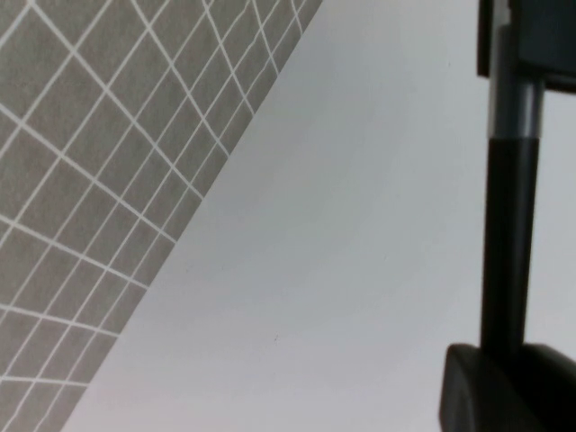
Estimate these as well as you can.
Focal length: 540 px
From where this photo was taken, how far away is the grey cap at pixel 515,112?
8.9 centimetres
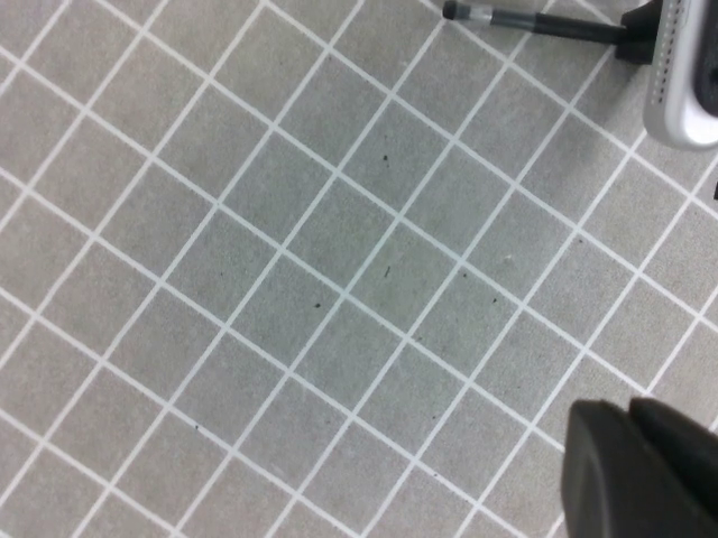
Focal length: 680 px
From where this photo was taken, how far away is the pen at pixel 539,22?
34.0 centimetres
